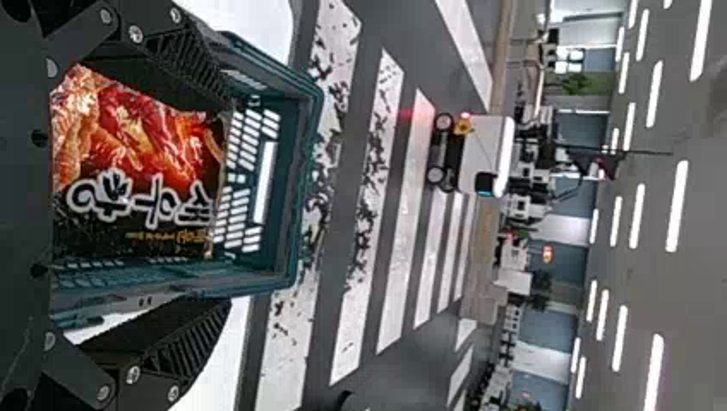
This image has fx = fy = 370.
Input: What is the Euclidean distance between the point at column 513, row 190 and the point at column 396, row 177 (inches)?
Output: 250.6
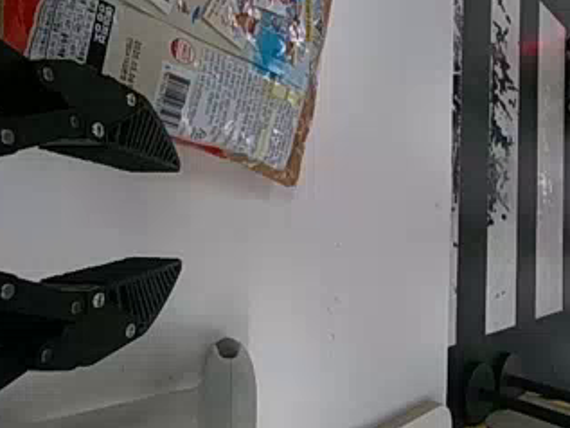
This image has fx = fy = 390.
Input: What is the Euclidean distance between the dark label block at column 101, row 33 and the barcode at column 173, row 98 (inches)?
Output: 2.0
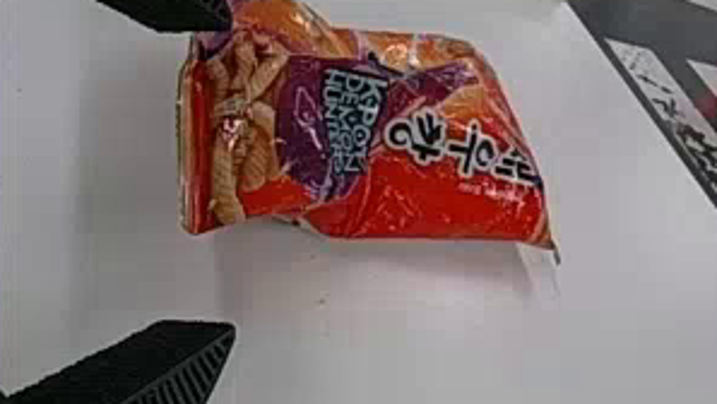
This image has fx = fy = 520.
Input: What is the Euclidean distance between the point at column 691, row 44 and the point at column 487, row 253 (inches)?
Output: 138.8
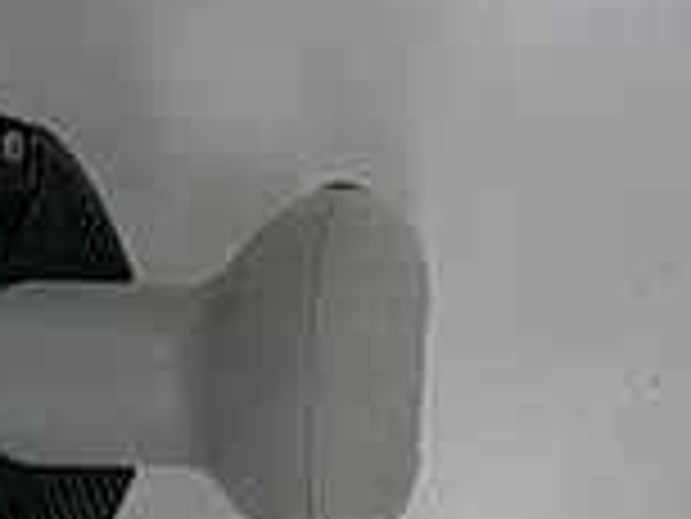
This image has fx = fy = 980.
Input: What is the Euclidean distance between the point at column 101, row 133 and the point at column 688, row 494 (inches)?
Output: 8.4
